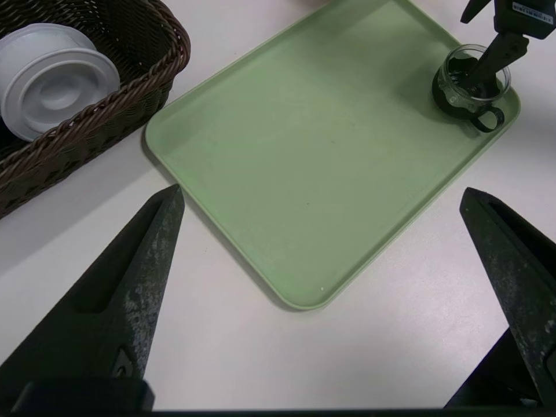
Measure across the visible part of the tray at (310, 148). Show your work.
Physical size ≈ 27.2 cm
Edge pixels: (256, 49), (417, 215)
Apparent size = sqrt((417 - 256)^2 + (215 - 49)^2) = 231 px
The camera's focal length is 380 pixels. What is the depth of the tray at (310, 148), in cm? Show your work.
Depth = focal length * physical size / apparent size = 380 * 27.2 / 231 = 44.7 cm
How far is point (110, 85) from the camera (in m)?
0.35
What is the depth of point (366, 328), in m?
0.36
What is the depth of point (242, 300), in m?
0.36
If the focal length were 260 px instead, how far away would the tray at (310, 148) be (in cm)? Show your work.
Depth = focal length * physical size / apparent size = 260 * 27.2 / 231 = 30.6 cm
